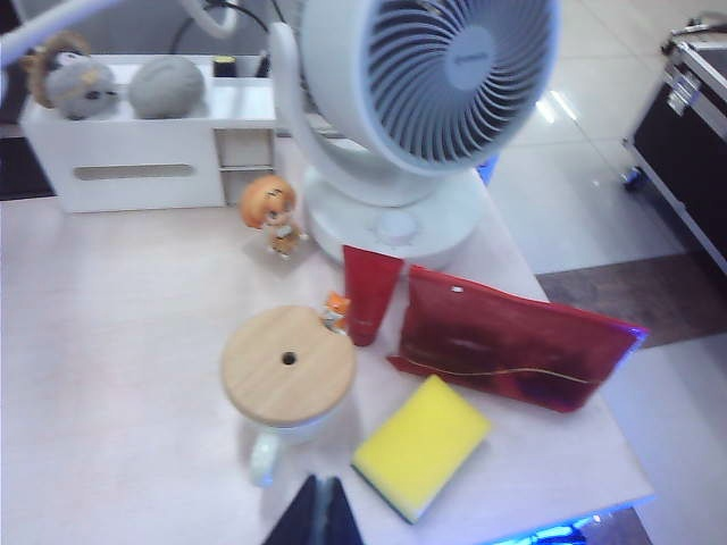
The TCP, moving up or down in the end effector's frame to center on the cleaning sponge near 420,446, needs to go 249mm down.
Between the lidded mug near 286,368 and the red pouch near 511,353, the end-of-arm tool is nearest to the lidded mug.
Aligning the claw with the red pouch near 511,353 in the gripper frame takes 130mm right and 206mm down.
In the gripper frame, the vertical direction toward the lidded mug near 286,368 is down.
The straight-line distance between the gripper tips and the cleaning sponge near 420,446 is 346mm.
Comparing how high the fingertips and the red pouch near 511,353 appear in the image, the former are lower.
